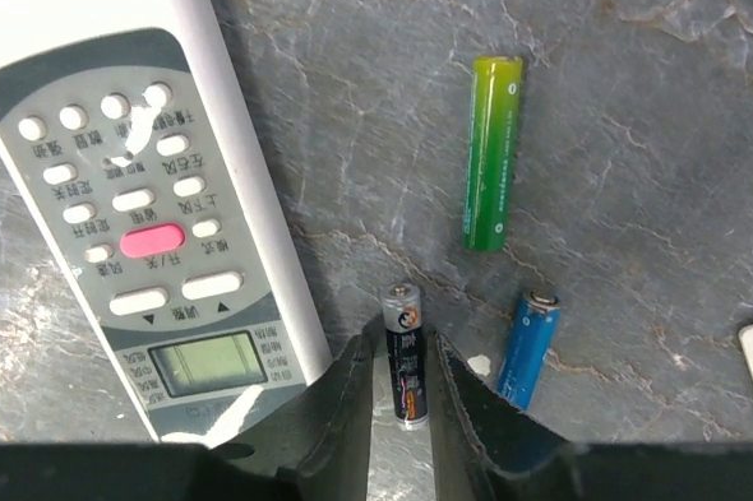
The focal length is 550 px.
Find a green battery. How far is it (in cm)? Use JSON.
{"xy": [499, 69], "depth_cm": 11.3}
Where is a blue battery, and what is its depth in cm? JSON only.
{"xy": [536, 310], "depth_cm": 13.7}
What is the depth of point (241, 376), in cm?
14.0
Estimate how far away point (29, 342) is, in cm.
15.7
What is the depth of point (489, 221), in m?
0.13
